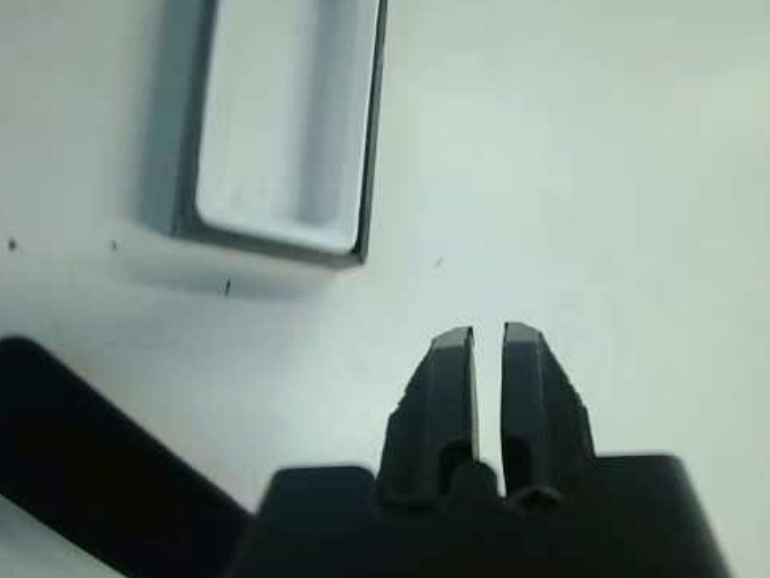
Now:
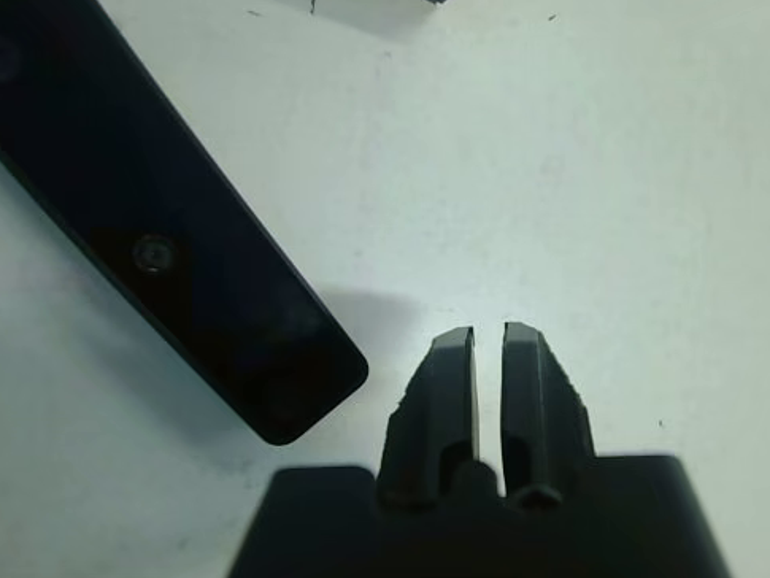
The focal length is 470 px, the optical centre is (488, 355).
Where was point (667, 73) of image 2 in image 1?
[544, 285]
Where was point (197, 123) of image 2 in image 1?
[120, 395]
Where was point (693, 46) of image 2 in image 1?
[567, 260]
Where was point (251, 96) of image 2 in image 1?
[169, 367]
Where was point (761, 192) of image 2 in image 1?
[638, 362]
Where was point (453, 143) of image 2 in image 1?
[347, 372]
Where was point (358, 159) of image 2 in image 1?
[260, 399]
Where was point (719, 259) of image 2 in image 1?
[601, 423]
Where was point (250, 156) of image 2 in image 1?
[164, 413]
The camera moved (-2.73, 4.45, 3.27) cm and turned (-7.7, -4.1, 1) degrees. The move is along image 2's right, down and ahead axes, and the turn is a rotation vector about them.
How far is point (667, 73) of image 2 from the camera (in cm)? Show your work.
In image 1: (544, 285)
Lens distortion: small
Corrected for the turn = (544, 285) rotated by (7.7, 4.1, -1) degrees = (579, 216)
Shift in y = 216 − 73 = 143 px
Pixels from centre = 216 − 355 = -139 px
Depth = (focal length × move down − pixels from centre × move ahead) ÷ shift = (470 × 4.45 − (-139) × 3.27) ÷ 143 = (2091.5 − (-454.53)) ÷ 143 = 2546.03 ÷ 143 = 17.8 cm
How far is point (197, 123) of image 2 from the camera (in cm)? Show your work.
In image 1: (120, 395)
Lens distortion: small
Corrected for the turn = (120, 395) rotated by (7.7, 4.1, -1) degrees = (173, 337)
Shift in y = 337 − 123 = 214 px
Pixels from centre = 337 − 355 = -18 px
Depth = (focal length × move down − pixels from centre × move ahead) ÷ shift = (470 × 4.45 − (-18) × 3.27) ÷ 214 = (2091.5 − (-58.86)) ÷ 214 = 2150.36 ÷ 214 = 10.0 cm
